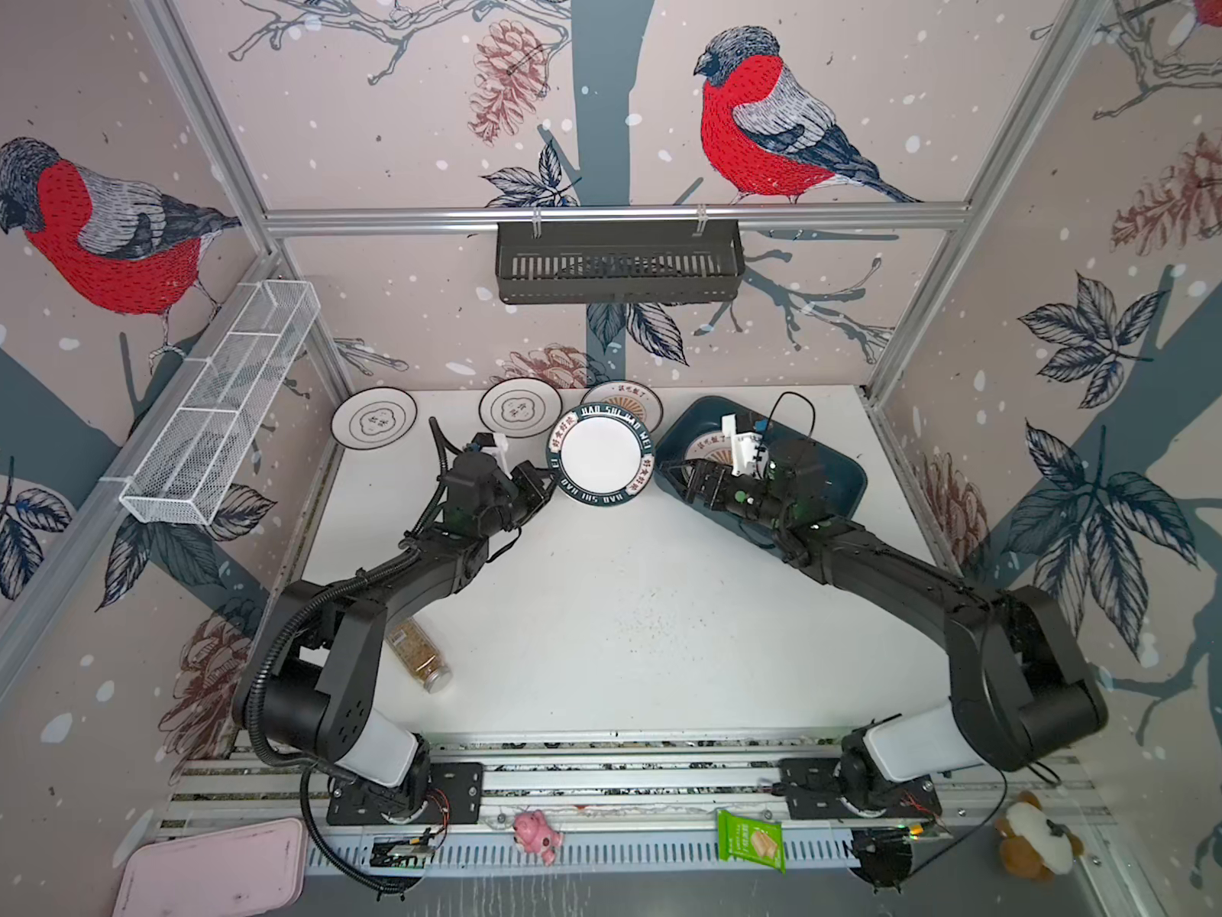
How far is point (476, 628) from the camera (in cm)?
88.7
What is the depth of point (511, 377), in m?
1.231
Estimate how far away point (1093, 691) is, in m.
0.448
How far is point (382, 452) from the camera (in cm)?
112.3
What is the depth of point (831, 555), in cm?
62.3
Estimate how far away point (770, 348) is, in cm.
119.7
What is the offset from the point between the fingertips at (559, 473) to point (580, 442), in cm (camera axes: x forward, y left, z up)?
2.8, -3.4, 4.9
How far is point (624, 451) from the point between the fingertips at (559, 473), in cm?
11.5
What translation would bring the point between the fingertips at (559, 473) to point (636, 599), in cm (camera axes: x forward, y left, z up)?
3.7, -12.7, -21.3
